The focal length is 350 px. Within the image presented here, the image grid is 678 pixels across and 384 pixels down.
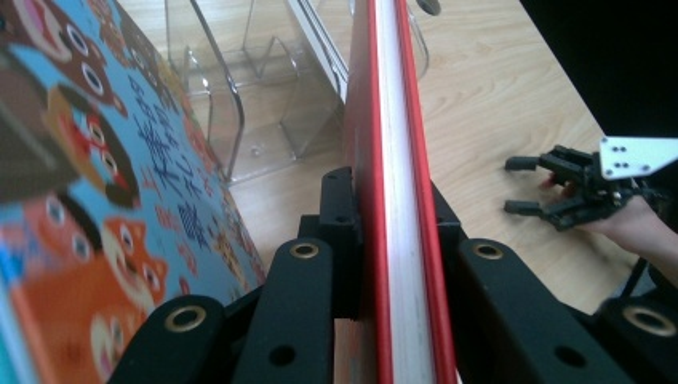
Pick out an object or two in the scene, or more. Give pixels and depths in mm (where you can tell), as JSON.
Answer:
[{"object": "blue book", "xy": [96, 199], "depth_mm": 97}, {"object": "red book", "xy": [386, 96]}]

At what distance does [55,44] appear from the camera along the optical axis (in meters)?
0.12

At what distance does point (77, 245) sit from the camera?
80 mm

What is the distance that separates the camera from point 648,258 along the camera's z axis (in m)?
0.43

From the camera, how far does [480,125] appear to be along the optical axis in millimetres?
505

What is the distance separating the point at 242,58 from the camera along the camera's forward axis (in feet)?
1.26

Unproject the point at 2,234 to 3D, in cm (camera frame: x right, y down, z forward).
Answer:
(-6.0, 0.8, 6.2)

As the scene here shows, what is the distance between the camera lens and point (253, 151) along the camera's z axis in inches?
13.81

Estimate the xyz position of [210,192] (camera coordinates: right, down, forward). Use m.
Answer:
(-0.089, 0.001, 0.241)

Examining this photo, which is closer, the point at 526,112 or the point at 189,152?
the point at 189,152

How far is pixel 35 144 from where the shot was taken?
82 millimetres

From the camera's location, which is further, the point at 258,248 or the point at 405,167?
the point at 258,248

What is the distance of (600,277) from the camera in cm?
49.8

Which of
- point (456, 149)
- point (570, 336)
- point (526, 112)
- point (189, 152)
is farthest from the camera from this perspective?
point (526, 112)

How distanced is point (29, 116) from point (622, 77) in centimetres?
141.2

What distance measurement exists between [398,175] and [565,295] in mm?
495

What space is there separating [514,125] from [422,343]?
55.3 cm

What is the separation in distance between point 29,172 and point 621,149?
1.622 ft
